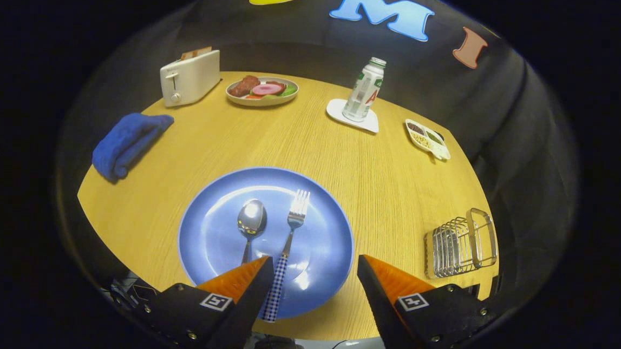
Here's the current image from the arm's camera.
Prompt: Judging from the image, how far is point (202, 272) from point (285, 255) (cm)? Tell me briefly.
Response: About 10.4 cm.

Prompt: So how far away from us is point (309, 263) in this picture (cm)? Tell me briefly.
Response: 18.5 cm.

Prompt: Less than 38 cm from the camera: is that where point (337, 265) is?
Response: Yes.

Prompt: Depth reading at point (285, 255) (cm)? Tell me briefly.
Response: The depth is 18.4 cm.

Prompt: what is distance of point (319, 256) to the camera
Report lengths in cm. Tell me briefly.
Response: Somewhere near 19.1 cm.

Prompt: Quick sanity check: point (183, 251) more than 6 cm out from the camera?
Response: Yes.

